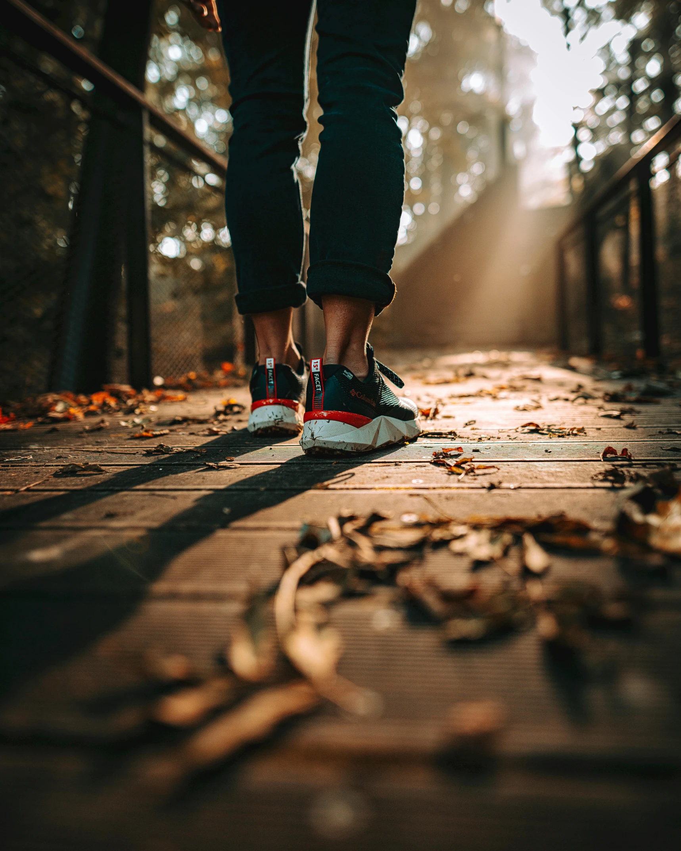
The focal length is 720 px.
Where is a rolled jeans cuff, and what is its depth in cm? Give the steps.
Pixel: (350, 282)
Edge pixels: (307, 276), (394, 289)
Span in the image = √((394 - 307)² + (289 - 276)²) = 88 px
Actual span ≈ 13.1 cm
Depth = focal length · actual span / span in the image = 720 · 13.1 / 88 = 107.2 cm
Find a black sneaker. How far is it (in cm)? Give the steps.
Pixel: (355, 409)
Edge pixels: (305, 407), (418, 414)
Span in the image = √((418 - 305)² + (414 - 407)²) = 113 px
Actual span ≈ 17.3 cm
Depth = focal length · actual span / span in the image = 720 · 17.3 / 113 = 110.2 cm
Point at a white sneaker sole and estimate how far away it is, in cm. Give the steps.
Pixel: (357, 435)
Edge pixels: (300, 438), (420, 430)
Span in the image = √((420 - 300)² + (438 - 430)²) = 120 px
Actual span ≈ 18.0 cm
Depth = focal length · actual span / span in the image = 720 · 18.0 / 120 = 108.0 cm
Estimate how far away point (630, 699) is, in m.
0.495
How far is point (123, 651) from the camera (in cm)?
54.4
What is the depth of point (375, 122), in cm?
109.5
